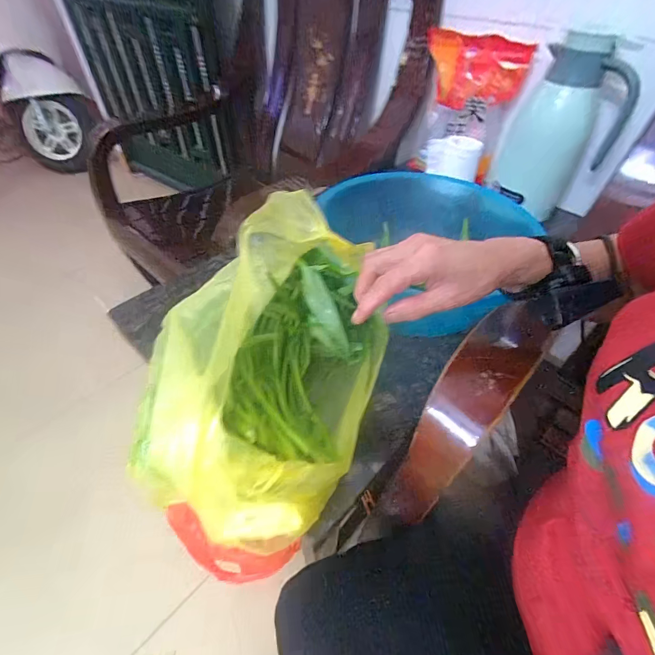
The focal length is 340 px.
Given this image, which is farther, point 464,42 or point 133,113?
point 133,113

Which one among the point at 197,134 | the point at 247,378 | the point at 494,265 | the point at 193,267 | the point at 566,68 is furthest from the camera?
the point at 197,134

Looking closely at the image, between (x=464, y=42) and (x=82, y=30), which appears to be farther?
(x=82, y=30)

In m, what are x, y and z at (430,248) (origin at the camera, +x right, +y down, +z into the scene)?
(0.083, -0.064, 0.276)

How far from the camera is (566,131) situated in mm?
601

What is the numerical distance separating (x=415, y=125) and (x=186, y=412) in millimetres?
863

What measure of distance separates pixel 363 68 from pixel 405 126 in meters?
0.32

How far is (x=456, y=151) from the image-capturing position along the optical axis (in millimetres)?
764

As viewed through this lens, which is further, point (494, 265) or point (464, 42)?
point (464, 42)

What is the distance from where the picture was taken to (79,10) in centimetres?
142.1

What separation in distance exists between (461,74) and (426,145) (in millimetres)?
145

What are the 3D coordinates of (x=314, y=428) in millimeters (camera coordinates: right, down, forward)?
(-14, 109, 366)

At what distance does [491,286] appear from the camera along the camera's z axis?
0.940 feet

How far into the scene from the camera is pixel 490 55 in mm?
660

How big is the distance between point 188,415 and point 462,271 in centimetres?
24.8

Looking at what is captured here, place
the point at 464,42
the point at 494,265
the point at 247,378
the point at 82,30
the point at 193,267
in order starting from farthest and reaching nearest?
the point at 82,30, the point at 193,267, the point at 464,42, the point at 247,378, the point at 494,265

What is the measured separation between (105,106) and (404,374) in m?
2.21

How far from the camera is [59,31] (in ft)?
5.43

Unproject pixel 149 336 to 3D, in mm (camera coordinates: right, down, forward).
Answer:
(-255, 13, 487)

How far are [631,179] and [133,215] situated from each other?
122.7cm

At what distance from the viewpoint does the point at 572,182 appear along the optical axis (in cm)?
63.6

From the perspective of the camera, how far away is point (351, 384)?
16.73 inches

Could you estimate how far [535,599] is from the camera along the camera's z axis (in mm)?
288
